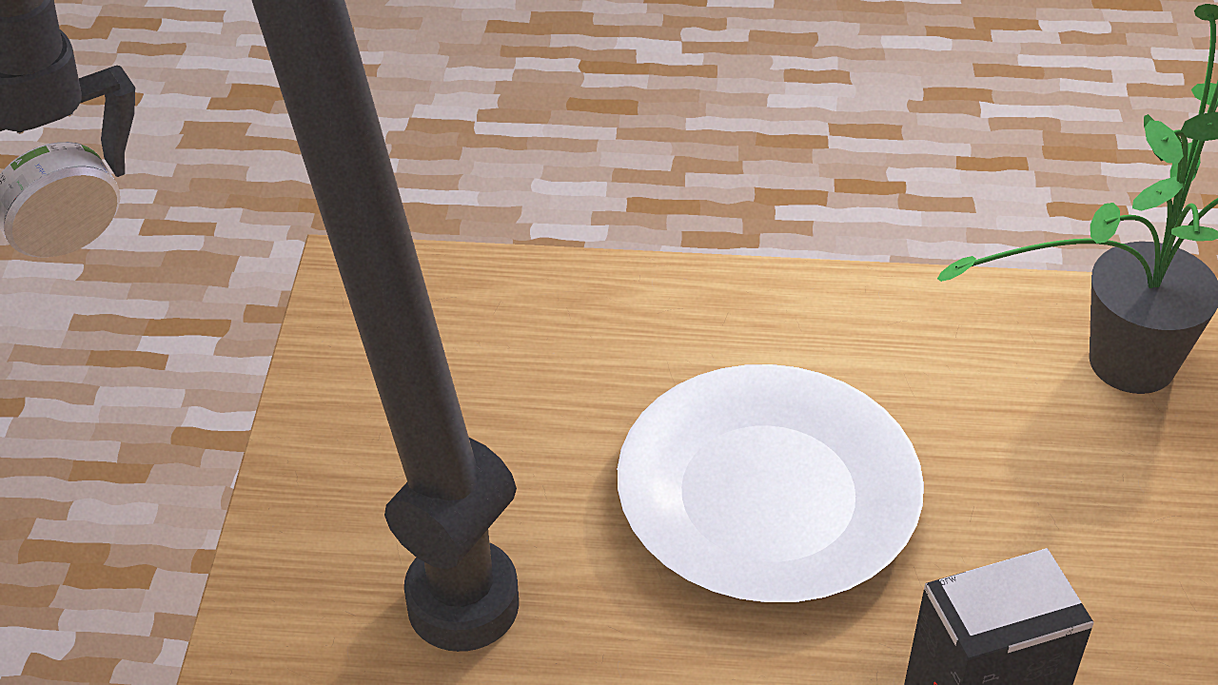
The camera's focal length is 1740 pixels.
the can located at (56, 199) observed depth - 1.21 m
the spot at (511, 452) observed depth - 1.39 m
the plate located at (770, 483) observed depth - 1.36 m
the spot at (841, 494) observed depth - 1.35 m
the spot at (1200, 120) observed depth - 1.20 m
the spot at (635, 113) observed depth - 2.71 m
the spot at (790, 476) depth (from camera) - 1.36 m
